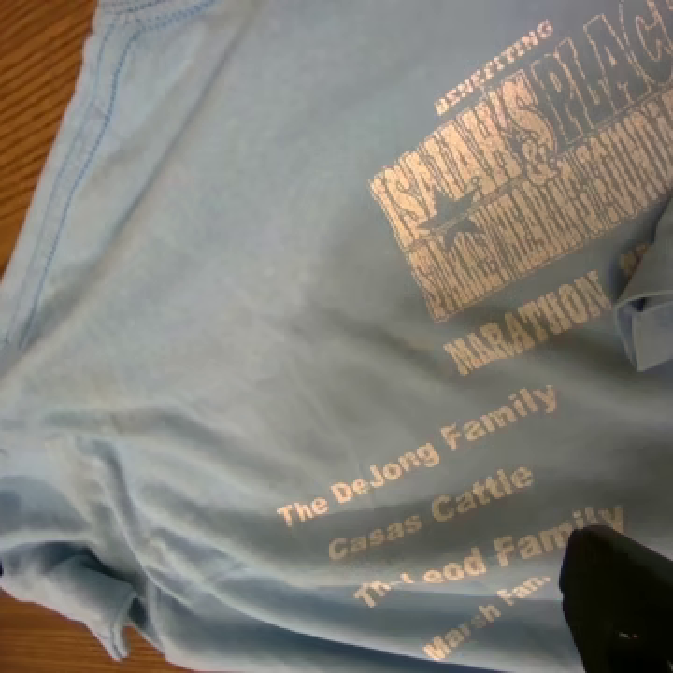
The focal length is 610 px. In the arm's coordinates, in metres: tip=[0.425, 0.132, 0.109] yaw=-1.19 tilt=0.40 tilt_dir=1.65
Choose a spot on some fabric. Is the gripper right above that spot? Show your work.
Fabric: at (436, 311)
Spot straight below the gripper: (415, 339)
Error right in the image ≈ 0.006 m
Error up in the image ≈ 0.010 m
Image right, in the arm's axes = (cos(yaw), sin(yaw)) = (cos(-1.19), sin(-1.19)) = (0.372, -0.928)
Image up, in the arm's axes = (-sin(yaw), cos(yaw)) = (0.928, 0.372)
Move = error right × image right + error up × image up = 0.006 × (0.372, -0.928) + 0.010 × (0.928, 0.372) = (0.012, -0.002) m
New position = tip + move = (0.425, 0.132) + (0.012, -0.002) = (0.437, 0.130) m
Length of the move = √(0.012² + (-0.002)²) = 0.012 m
Lined up (within 0.02 m)? 0.012 < 0.02, so yes
